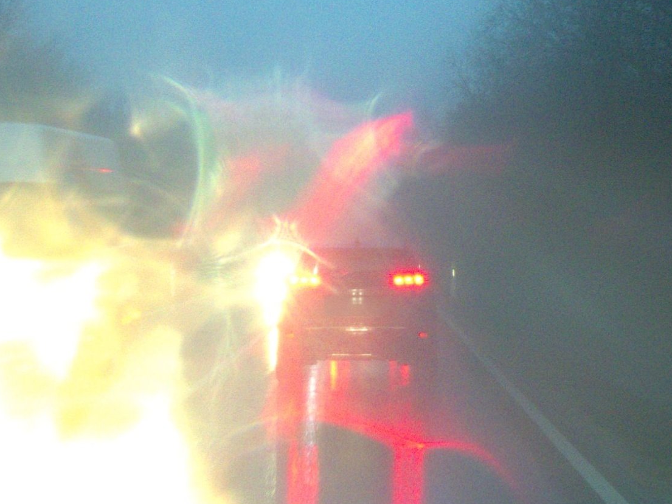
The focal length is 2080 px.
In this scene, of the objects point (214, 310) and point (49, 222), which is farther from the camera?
point (214, 310)

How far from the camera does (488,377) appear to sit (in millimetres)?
21273

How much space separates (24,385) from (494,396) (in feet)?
19.0

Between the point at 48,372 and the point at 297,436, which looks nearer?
the point at 48,372

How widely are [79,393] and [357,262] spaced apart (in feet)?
15.1

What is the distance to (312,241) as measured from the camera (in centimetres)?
2130

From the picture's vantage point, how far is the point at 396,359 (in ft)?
69.9

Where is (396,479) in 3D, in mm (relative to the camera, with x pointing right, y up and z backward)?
(616, -2300, -21216)

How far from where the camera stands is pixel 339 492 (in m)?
21.2

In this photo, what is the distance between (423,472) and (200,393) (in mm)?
2401

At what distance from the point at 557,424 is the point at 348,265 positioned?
430cm

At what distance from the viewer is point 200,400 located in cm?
2064

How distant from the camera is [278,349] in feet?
69.9

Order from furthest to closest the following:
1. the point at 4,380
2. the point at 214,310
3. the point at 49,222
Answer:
the point at 214,310, the point at 49,222, the point at 4,380

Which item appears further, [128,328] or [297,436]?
[297,436]

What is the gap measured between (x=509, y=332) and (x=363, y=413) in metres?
1.69

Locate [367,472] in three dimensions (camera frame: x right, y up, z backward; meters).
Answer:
(0.32, -2.23, -21.27)

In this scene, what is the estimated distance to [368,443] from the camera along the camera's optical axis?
69.9 ft

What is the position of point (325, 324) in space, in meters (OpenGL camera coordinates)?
(-0.10, -0.74, -21.35)

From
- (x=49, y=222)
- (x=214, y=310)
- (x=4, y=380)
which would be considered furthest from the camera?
(x=214, y=310)

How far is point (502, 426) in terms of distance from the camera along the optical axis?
2124 centimetres

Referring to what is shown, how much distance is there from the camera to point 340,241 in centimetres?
2141

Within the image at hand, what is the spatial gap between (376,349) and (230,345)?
151 centimetres
